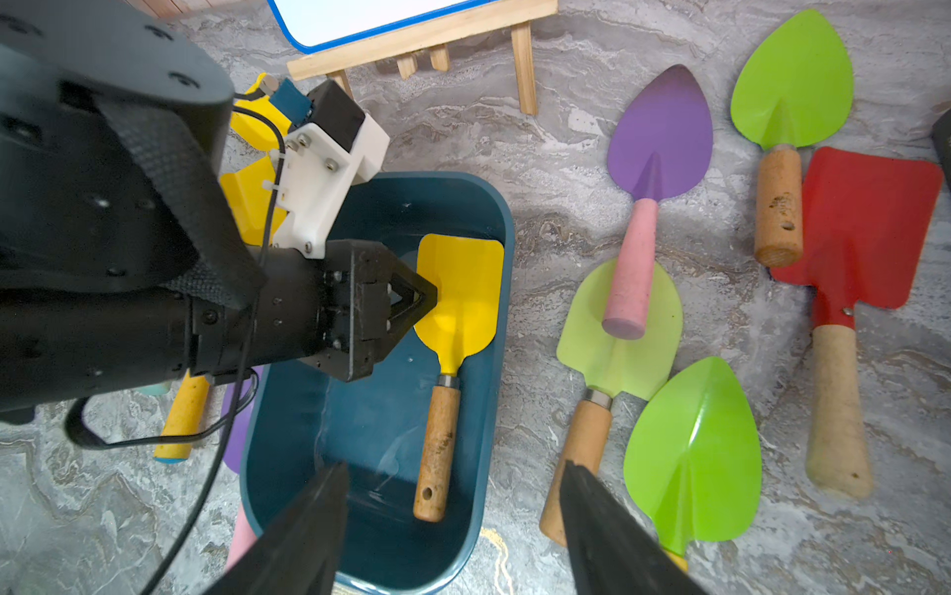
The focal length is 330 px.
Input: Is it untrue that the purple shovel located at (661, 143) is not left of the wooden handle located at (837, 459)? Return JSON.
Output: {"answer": "yes"}
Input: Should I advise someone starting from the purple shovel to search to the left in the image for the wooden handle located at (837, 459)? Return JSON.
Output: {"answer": "no"}
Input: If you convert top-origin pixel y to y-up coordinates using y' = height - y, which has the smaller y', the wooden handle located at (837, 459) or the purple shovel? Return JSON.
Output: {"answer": "the wooden handle"}
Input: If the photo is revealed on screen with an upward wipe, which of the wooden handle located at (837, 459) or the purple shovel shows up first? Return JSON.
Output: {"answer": "the wooden handle"}
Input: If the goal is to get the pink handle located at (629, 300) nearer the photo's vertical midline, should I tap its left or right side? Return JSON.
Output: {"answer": "right"}
